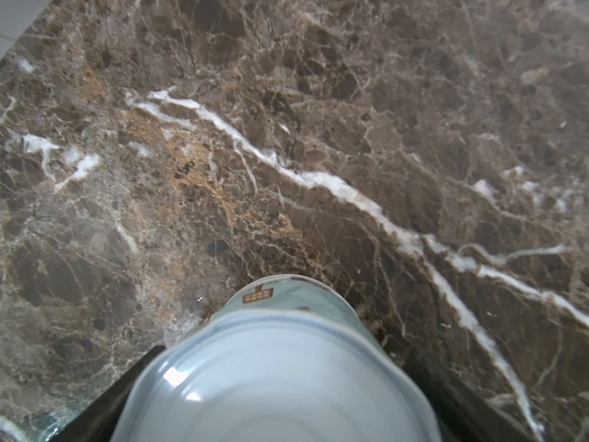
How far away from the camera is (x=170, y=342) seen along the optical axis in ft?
0.375

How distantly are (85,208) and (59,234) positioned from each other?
18 mm

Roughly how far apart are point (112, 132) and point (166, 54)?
0.153ft

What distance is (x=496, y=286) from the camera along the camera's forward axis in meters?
0.112

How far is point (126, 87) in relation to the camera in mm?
125

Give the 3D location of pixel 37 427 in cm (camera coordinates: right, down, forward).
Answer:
(-12.3, 9.2, 11.4)

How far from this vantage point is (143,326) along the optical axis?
0.115 m

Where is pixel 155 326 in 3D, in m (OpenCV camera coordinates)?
(-0.066, 0.047, 0.115)

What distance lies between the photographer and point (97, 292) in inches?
4.61

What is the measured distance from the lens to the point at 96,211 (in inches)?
4.73

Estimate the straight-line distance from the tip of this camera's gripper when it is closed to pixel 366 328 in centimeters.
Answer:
4.0

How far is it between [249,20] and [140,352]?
6.36 inches

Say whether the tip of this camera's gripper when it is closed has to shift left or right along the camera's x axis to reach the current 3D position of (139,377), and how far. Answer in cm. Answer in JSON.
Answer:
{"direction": "left", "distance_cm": 3.1}

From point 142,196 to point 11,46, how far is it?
11.0 centimetres

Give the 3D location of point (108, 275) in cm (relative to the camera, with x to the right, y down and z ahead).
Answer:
(-9.1, 2.5, 11.8)

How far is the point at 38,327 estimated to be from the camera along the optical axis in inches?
4.61

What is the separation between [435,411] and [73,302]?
0.157m

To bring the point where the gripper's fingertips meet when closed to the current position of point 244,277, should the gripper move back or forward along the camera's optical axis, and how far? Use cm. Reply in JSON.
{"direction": "forward", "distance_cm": 2.2}

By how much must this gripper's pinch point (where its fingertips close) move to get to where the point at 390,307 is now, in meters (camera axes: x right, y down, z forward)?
(0.047, -0.015, 0.018)

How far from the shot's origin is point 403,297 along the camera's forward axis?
11.3 cm

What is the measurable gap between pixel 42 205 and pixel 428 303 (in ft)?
0.632

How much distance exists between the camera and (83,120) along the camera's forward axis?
4.90 inches
